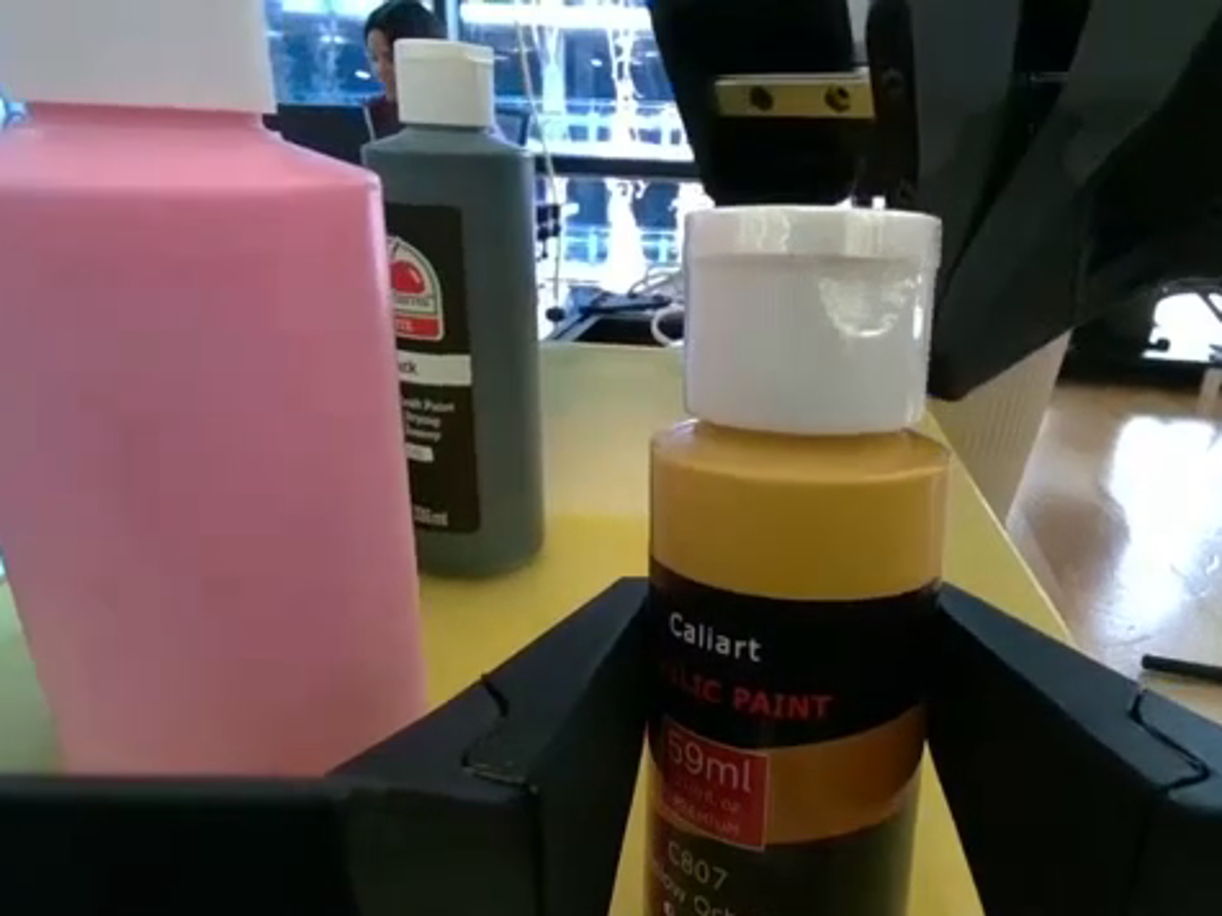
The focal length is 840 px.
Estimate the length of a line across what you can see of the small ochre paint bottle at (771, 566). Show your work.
True size ≈ 3.0 cm
Edge pixels: (652, 564), (938, 569)
Apparent size = √((938 - 652)² + (569 - 564)²) = 286 px
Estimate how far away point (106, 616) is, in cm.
10.9
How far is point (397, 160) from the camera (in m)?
0.224
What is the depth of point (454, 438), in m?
0.252
